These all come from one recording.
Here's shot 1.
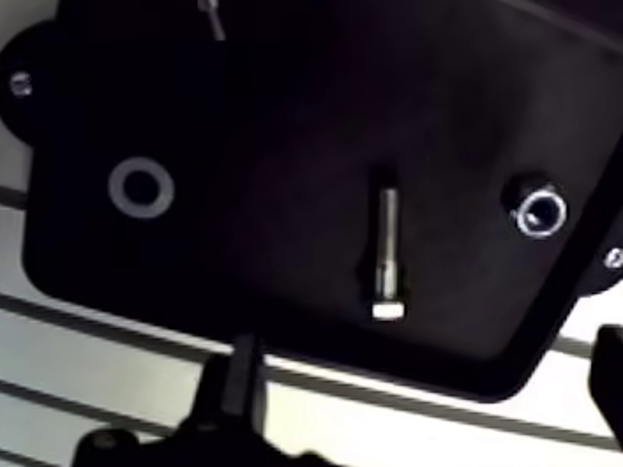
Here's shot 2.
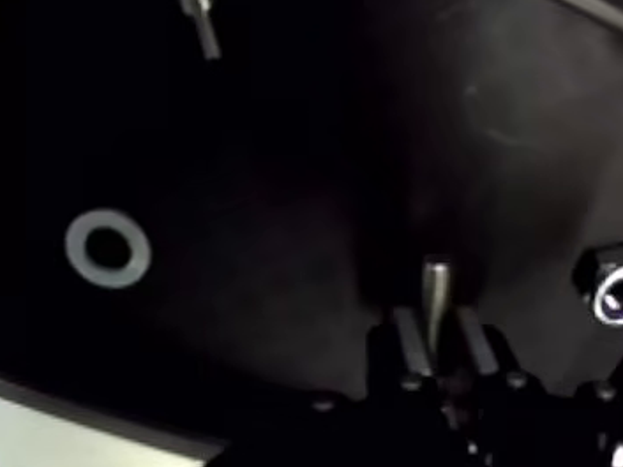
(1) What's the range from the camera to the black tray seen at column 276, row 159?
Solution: Approx. 16.3 centimeters.
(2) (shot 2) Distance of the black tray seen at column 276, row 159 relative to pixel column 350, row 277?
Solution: Approx. 3.8 centimeters.
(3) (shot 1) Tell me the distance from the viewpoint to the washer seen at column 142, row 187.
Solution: Approx. 22.8 centimeters.
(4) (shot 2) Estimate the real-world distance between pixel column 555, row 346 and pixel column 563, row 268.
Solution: Approx. 2.6 centimeters.
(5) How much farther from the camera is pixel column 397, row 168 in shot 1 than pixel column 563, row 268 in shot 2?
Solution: 5.2 centimeters.
